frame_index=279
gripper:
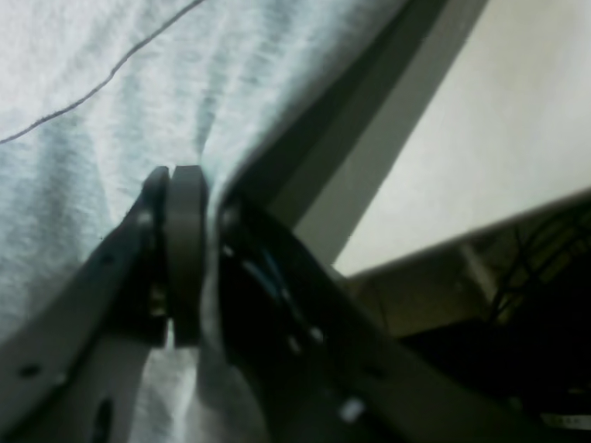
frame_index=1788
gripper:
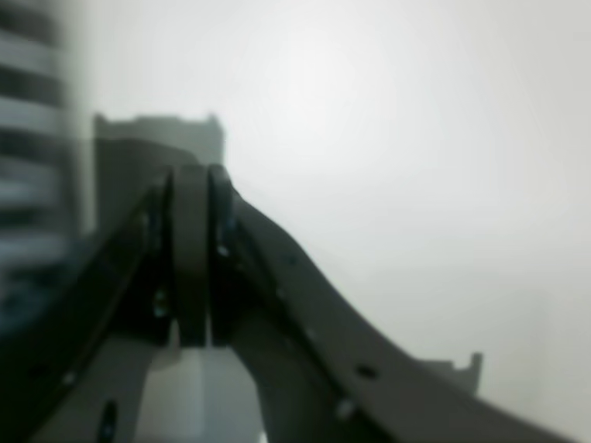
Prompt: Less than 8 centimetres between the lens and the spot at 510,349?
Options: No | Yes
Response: No

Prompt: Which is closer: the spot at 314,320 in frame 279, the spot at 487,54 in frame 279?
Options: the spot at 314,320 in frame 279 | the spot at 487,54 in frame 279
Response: the spot at 314,320 in frame 279

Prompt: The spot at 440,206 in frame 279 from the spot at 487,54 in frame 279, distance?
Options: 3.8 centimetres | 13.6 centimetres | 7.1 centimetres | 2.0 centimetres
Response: 3.8 centimetres

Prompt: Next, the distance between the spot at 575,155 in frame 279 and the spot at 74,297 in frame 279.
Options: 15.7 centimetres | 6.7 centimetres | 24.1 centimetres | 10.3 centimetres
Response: 10.3 centimetres

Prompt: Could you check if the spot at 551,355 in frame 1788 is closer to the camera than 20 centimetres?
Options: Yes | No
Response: Yes

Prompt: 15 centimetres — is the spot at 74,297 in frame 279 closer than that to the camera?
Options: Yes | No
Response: Yes

